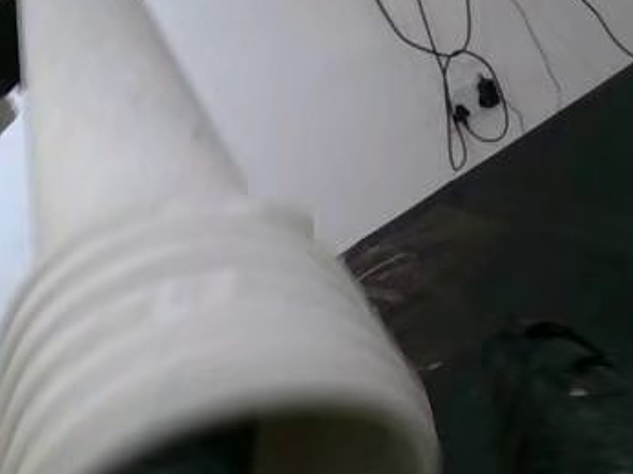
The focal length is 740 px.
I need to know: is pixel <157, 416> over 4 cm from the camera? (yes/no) yes
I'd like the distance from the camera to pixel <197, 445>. around 2.6 in
